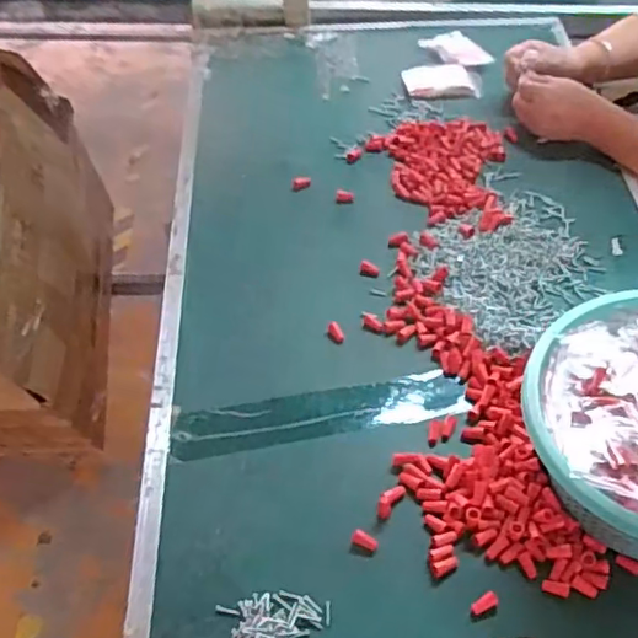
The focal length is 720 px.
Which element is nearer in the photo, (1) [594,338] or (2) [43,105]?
(1) [594,338]

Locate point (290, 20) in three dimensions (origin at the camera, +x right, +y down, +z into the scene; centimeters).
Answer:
(-3.5, -46.7, 129.2)

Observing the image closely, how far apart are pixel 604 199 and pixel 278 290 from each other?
44.6cm

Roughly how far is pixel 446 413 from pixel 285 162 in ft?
1.520

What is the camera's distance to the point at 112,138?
8.513 ft

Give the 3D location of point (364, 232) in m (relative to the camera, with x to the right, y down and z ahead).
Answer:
(0.059, -0.099, 0.915)

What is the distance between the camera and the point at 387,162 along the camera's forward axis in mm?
1012

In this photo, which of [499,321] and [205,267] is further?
[205,267]

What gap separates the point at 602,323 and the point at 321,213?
1.385ft

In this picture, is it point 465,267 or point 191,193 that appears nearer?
point 465,267

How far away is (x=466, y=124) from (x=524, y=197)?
0.525 feet

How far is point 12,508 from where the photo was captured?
4.982ft

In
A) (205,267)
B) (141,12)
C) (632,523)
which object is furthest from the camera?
(141,12)

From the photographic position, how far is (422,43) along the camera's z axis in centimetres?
122.8

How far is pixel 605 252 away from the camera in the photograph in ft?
2.853

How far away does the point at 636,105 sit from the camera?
4.063ft

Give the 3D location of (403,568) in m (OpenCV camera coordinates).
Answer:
(0.072, 0.212, 0.584)

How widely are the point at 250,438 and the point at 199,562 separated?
138 millimetres

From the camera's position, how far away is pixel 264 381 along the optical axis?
0.762m

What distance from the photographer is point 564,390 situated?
1.993ft

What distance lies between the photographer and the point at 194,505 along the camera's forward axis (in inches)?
25.78

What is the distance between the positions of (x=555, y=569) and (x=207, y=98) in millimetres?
862

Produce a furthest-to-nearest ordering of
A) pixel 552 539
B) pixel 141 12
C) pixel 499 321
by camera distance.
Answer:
pixel 141 12
pixel 499 321
pixel 552 539
